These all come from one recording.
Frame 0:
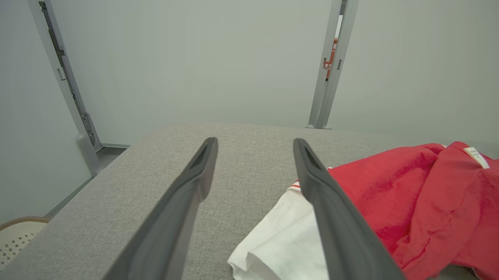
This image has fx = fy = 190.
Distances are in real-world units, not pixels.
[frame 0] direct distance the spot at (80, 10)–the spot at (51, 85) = 313 millimetres.
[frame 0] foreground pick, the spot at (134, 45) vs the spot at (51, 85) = The spot at (51, 85).
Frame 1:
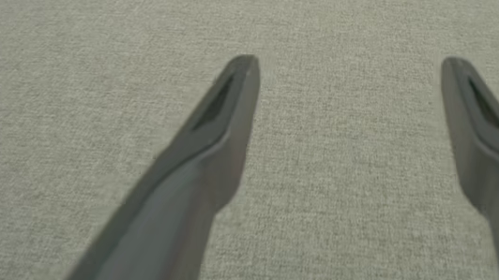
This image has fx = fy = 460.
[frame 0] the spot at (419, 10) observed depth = 567 millimetres.
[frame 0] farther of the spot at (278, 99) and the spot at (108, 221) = The spot at (278, 99).
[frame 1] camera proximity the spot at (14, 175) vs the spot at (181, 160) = The spot at (181, 160).
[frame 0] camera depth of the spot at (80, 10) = 626 millimetres.
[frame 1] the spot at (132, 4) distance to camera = 337 millimetres.
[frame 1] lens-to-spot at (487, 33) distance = 297 millimetres.
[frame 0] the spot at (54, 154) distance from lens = 539 millimetres.
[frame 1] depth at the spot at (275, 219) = 207 millimetres.
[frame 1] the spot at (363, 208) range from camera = 207 millimetres.
